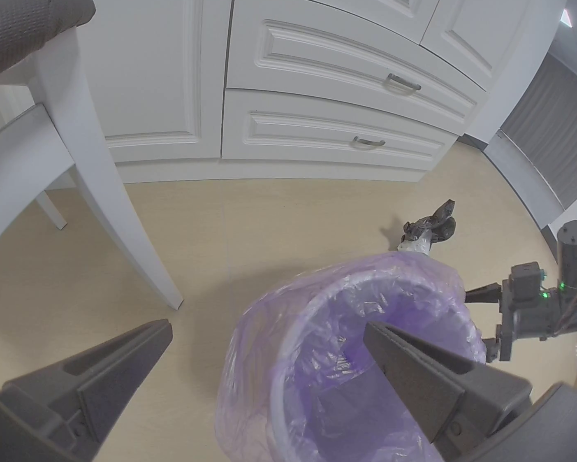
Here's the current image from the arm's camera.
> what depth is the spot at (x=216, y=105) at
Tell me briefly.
The camera sees the spot at (x=216, y=105) at a depth of 37.0 centimetres.
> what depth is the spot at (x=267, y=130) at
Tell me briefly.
The camera sees the spot at (x=267, y=130) at a depth of 45.7 centimetres.
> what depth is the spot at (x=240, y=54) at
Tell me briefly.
The camera sees the spot at (x=240, y=54) at a depth of 29.5 centimetres.
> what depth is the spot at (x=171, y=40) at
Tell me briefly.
The camera sees the spot at (x=171, y=40) at a depth of 23.9 centimetres.
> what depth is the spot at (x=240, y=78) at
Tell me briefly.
The camera sees the spot at (x=240, y=78) at a depth of 33.4 centimetres.
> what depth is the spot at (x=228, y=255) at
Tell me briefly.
The camera sees the spot at (x=228, y=255) at a depth of 45.3 centimetres.
